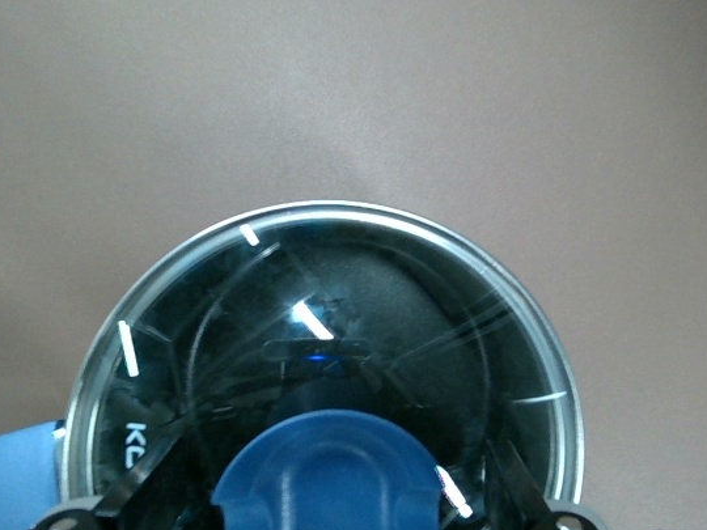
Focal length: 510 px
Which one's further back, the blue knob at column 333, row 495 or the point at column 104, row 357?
point at column 104, row 357
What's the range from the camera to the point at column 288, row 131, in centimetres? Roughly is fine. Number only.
25
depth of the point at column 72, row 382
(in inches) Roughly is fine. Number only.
10
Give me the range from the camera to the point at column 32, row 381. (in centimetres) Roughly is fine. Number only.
26
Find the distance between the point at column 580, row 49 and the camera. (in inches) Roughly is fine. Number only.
10
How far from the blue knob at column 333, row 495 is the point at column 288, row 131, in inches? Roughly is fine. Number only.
7
